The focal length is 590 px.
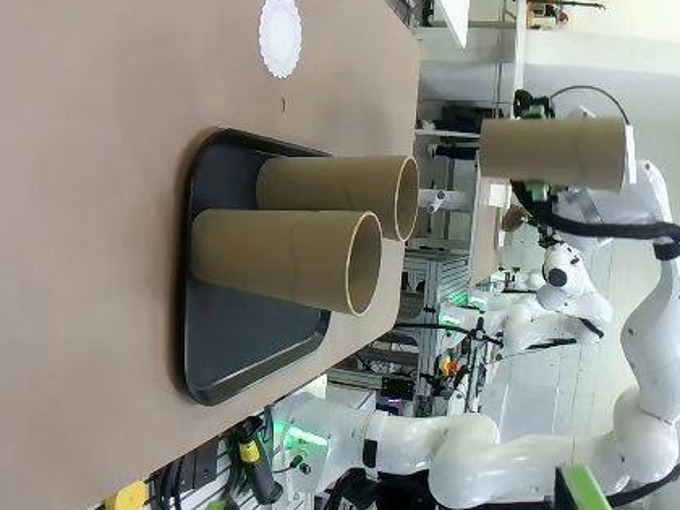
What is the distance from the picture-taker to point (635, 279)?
14.316ft

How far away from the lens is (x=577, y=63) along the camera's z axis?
3.868 m

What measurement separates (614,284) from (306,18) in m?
4.399

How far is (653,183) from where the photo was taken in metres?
0.695

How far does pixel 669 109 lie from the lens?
4052 millimetres

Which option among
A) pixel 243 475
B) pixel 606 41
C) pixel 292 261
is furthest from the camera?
pixel 606 41

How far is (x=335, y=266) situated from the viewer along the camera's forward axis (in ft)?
1.452

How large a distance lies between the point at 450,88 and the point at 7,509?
4.355 m

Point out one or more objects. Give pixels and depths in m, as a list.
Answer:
- table [55,36]: 0.334 m

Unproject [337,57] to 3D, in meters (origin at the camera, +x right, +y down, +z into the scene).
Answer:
(-0.007, -0.294, 0.844)

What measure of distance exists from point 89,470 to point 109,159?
0.237m

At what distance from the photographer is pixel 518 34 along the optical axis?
3803 millimetres

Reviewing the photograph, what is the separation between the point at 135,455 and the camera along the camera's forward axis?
472mm

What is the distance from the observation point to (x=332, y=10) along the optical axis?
0.794 metres

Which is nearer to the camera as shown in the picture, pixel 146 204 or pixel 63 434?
pixel 63 434

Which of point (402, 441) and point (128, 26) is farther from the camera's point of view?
point (402, 441)

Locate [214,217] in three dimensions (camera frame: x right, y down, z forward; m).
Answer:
(-0.110, -0.033, 0.507)

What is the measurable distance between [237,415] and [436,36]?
394.6 centimetres
